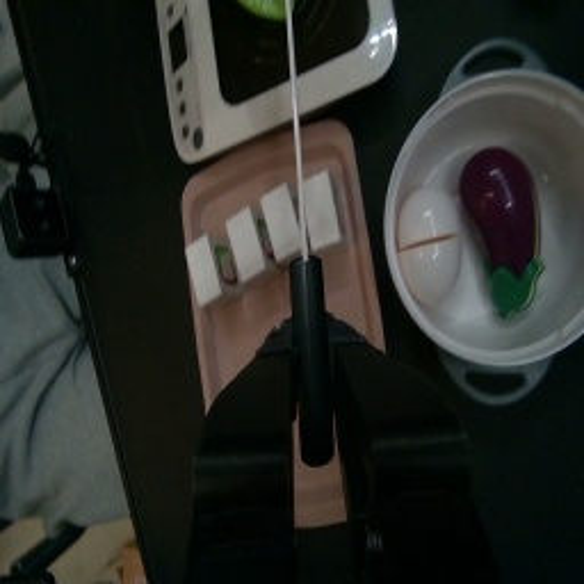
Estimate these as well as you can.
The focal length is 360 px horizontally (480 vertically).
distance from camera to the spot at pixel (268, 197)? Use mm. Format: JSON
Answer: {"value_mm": 237}
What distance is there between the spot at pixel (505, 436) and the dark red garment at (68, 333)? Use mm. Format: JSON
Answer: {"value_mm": null}
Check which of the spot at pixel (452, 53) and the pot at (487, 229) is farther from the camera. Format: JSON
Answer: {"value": "spot at pixel (452, 53)"}
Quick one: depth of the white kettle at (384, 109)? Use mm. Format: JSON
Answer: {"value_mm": null}
